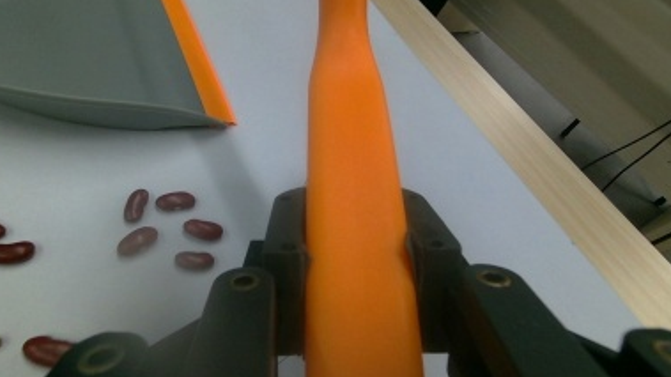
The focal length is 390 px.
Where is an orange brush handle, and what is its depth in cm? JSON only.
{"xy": [363, 361], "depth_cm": 6.8}
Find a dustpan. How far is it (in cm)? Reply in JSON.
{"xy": [82, 52], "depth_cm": 20.5}
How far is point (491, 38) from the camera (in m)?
1.27
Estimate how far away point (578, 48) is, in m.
1.08
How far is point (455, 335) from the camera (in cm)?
7.3
